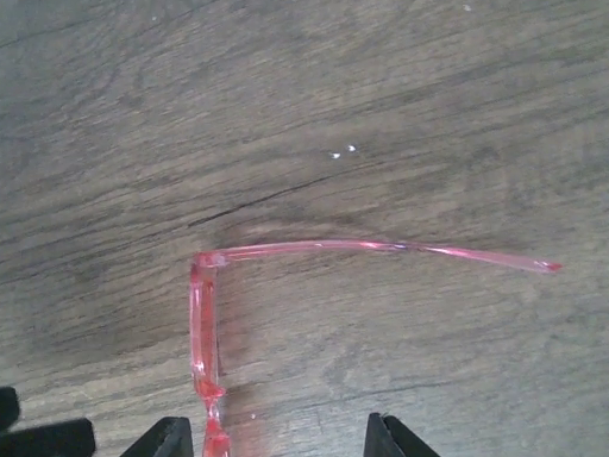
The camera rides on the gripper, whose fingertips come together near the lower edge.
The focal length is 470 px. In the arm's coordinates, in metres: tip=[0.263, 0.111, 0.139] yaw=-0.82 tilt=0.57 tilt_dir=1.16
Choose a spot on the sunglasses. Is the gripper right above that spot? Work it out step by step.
Sunglasses: at (203, 349)
Going straight down, the gripper lands at: (343, 371)
Gap right in the image: about -0.070 m
Gap up in the image: about 0.010 m
Image right, in the arm's axes = (cos(yaw), sin(yaw)) = (cos(-0.82), sin(-0.82)) = (0.682, -0.731)
Image up, in the arm's axes = (-sin(yaw), cos(yaw)) = (0.731, 0.682)
Move = gap right * image right + gap up * image up = -0.070 * (0.682, -0.731) + 0.010 * (0.731, 0.682) = (-0.040, 0.058) m
Goal = tip + move = (0.263, 0.111) + (-0.040, 0.058) = (0.223, 0.169) m
Distance to move = sqrt((-0.040)^2 + 0.058^2) = 0.070 m
Lined up (within 0.02 m)? 0.070 >= 0.02, so no
